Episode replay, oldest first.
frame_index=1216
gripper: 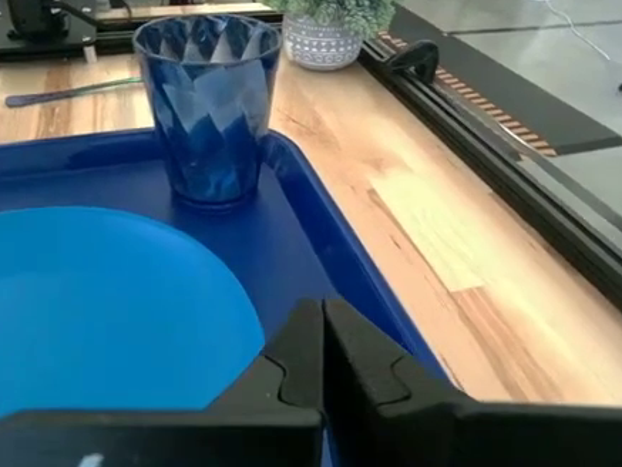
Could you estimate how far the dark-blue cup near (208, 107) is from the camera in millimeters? Around 273 millimetres.
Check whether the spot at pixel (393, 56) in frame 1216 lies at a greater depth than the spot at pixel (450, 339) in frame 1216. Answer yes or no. yes
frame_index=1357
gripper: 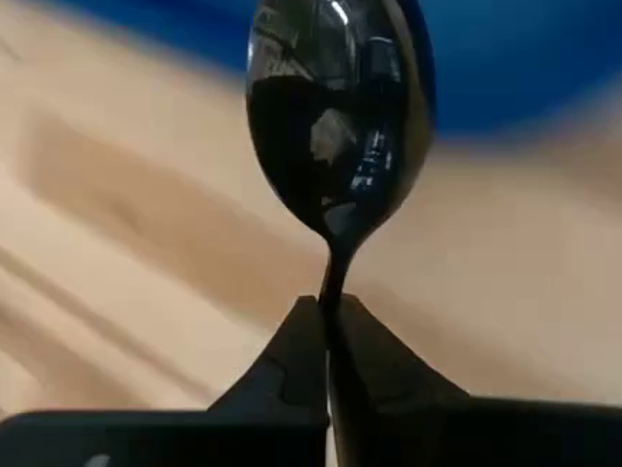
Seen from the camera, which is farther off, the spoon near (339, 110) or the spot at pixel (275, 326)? The spot at pixel (275, 326) sits farther back.
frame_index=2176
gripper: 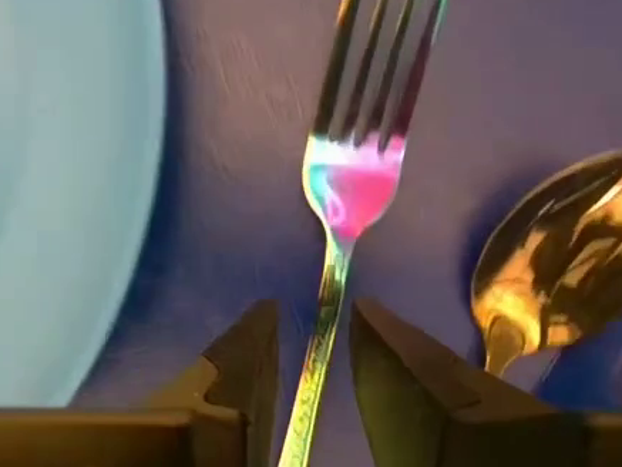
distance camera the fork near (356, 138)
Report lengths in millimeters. It's 124 millimetres away.
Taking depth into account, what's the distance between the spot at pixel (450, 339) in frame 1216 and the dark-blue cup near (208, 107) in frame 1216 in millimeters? Close to 193 millimetres.
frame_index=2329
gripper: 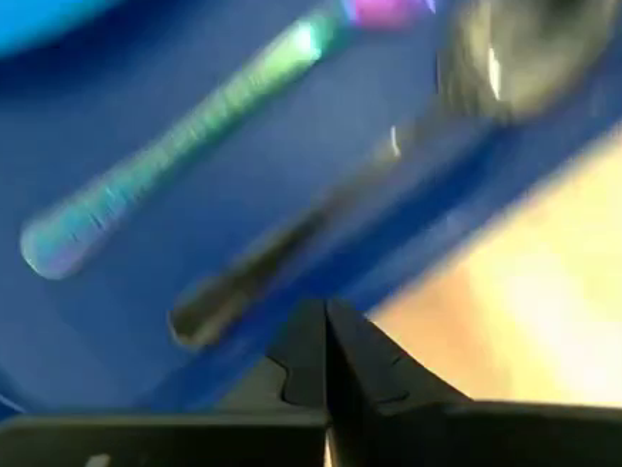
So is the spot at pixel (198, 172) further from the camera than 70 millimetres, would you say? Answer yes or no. yes
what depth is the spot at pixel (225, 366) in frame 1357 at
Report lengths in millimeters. Estimated at 187 millimetres.
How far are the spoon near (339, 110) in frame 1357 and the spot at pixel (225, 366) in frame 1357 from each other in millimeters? Close to 132 millimetres.
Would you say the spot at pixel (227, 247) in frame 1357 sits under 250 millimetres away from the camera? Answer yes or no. yes
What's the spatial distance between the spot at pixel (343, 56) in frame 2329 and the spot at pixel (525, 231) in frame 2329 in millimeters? Around 80 millimetres.
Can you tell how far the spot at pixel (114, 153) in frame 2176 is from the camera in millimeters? Maybe 112 millimetres.
